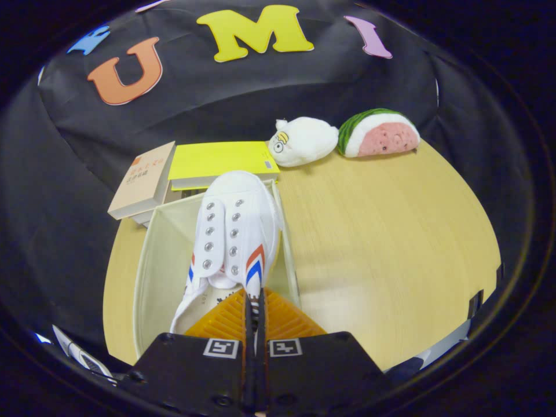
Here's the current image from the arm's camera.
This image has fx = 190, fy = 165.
Q1. What is the depth value of the white plush toy at 303,142? Answer in m. Leave out the unit.
A1. 0.401

Q2. If I'm looking through this camera, how far away is the yellow book at 221,163? Answer in m. Leave out the unit.
A2. 0.402

Q3. Now find how far the point at 318,262 is from the worktop at 378,231. Answer in m. Leave out the unit.
A3. 0.148

Q4. distance the yellow book at 221,163 and the white plush toy at 303,142
Answer in m. Leave out the unit.
A4. 0.195

Q5. How far does the open storage box at 157,272 lie from the point of view of this shot? Answer in m. Leave out the unit.
A5. 0.201

Q6. Is the distance from the camera to the tan book at 142,182 greater than the distance to the watermelon plush at 380,133? True or false?
A6. False.

Q7. What is the depth value of the worktop at 378,231? Answer in m. Leave out the unit.
A7. 0.337

Q8. Where along the depth axis is the point at 240,148, counting from the camera? Answer in m. Leave out the unit.
A8. 0.466

